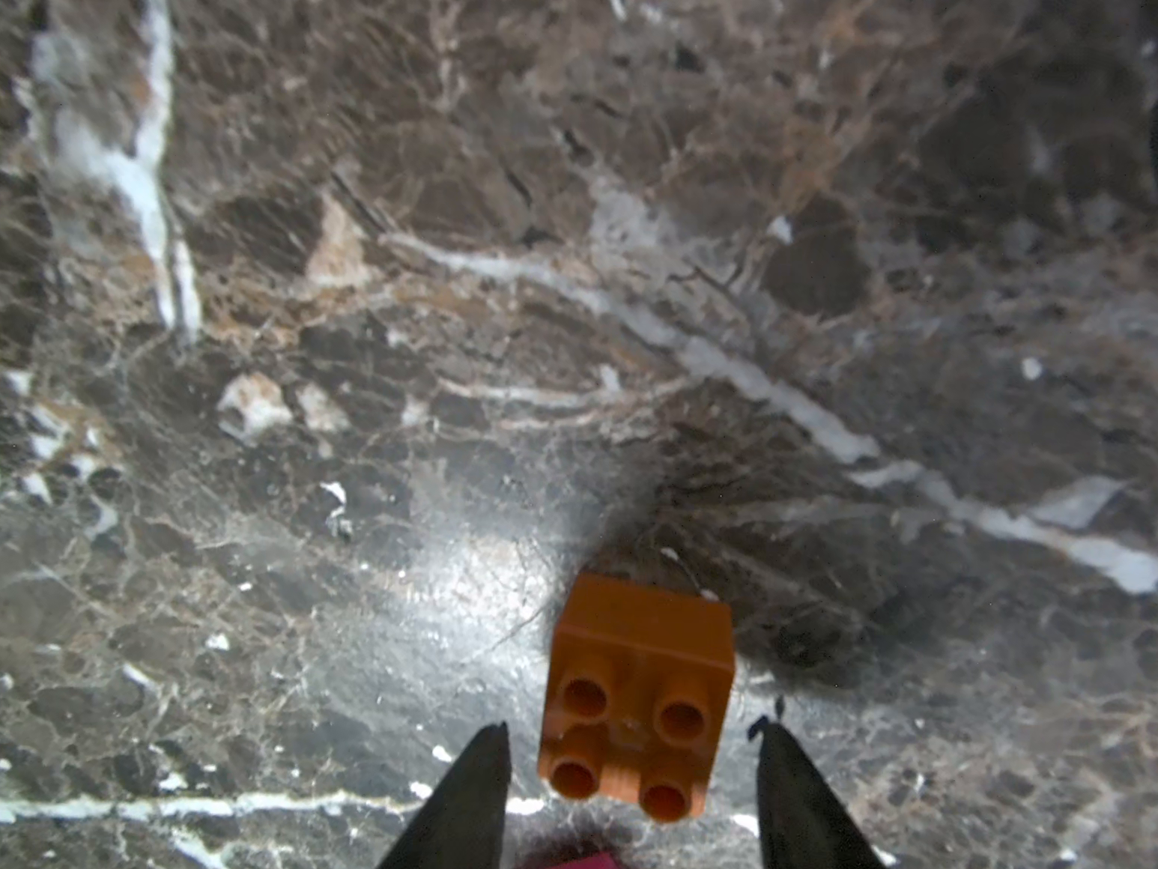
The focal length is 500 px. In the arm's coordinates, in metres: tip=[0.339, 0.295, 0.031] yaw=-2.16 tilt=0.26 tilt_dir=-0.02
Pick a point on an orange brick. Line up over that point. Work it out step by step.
Orange brick: at (643, 646)
Where the gripper would land: (630, 749)
Offset right in the picture ≈ 0.003 m
Offset up in the picture ≈ 0.025 m
Picture right, in the arm's axes = (cos(yaw), sin(yaw)) = (cos(-2.16), sin(-2.16)) = (-0.556, -0.831)
Picture up, in the arm's axes = (-sin(yaw), cos(yaw)) = (0.831, -0.556)
Move = offset right × picture right + offset up × picture up = 0.003 × (-0.556, -0.831) + 0.025 × (0.831, -0.556) = (0.019, -0.016) m
New position = tip + move = (0.339, 0.295) + (0.019, -0.016) = (0.358, 0.279) m
Length of the move = √(0.019² + (-0.016)²) = 0.025 m
Lined up already (within 0.02 m)? 0.025 ≥ 0.02, so no
